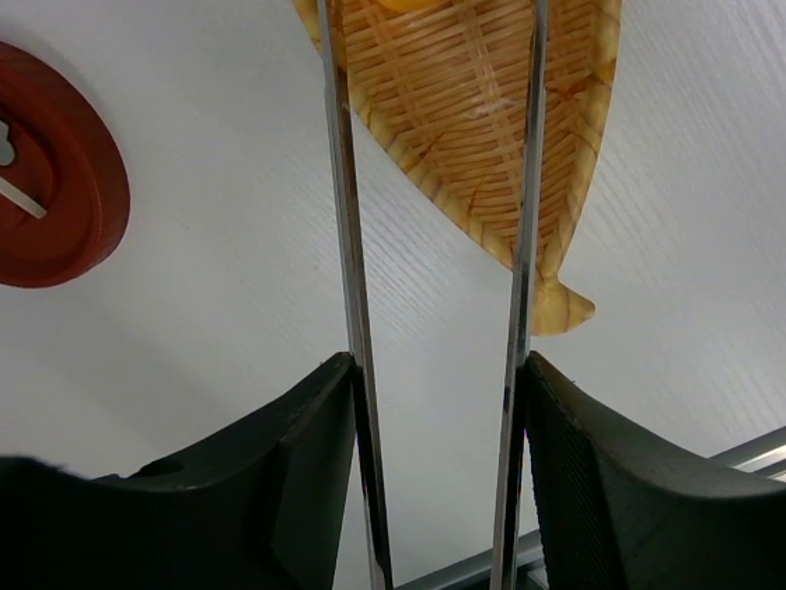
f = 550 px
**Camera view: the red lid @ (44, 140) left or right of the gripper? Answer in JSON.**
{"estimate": "left"}

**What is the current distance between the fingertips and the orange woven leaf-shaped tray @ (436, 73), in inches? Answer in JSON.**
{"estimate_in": 4.6}

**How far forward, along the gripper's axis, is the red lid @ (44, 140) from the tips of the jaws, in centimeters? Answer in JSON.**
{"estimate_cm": 12.2}

